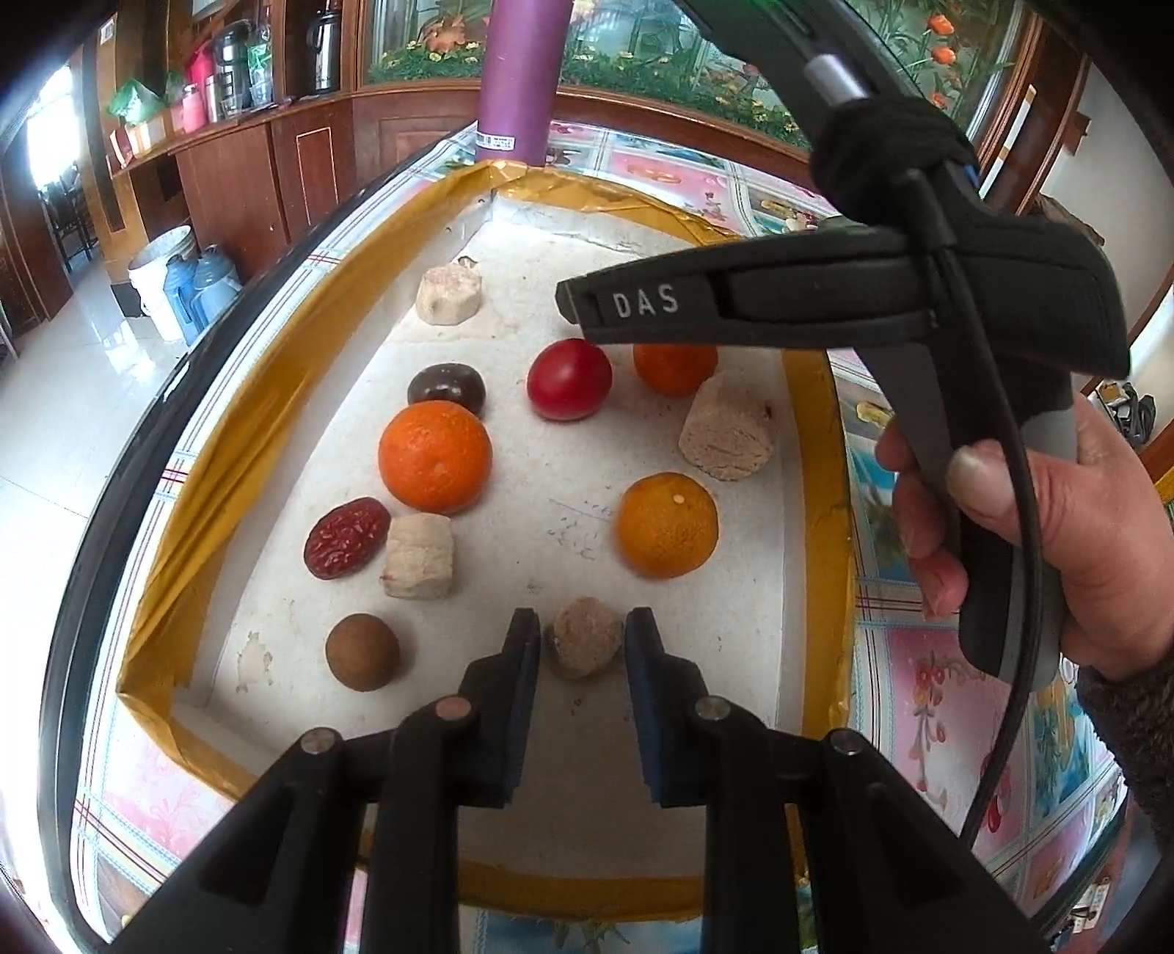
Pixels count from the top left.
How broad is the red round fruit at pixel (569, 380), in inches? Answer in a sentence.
A grasp on the red round fruit at pixel (569, 380) requires a jaw opening of about 1.2 in.
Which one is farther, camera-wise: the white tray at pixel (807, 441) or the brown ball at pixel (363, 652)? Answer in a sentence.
When the white tray at pixel (807, 441) and the brown ball at pixel (363, 652) are compared by camera distance, the farther is the white tray.
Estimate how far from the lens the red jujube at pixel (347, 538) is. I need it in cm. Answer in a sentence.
The camera is separated from the red jujube at pixel (347, 538) by 11.9 cm.
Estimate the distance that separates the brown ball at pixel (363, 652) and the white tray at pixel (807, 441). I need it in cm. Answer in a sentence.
The estimated distance from the white tray at pixel (807, 441) to the brown ball at pixel (363, 652) is 17.0 cm.
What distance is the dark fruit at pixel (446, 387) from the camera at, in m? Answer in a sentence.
The range from the camera to the dark fruit at pixel (446, 387) is 0.145 m.
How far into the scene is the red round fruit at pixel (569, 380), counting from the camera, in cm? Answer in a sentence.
Measured from the camera, the red round fruit at pixel (569, 380) is 15.5 cm away.
